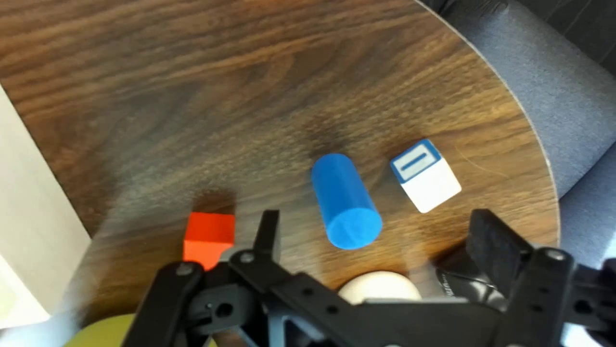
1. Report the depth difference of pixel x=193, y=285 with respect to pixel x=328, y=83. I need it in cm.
-10.3cm
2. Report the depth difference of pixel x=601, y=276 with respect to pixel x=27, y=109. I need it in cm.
-7.9cm
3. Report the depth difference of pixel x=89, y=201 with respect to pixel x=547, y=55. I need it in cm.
-71.2cm
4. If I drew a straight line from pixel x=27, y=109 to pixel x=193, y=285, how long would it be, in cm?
16.1cm
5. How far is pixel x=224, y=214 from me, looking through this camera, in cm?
24.3cm
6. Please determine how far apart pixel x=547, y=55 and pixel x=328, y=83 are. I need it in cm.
99.3cm
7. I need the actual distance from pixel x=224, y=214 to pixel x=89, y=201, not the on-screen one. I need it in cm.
8.4cm
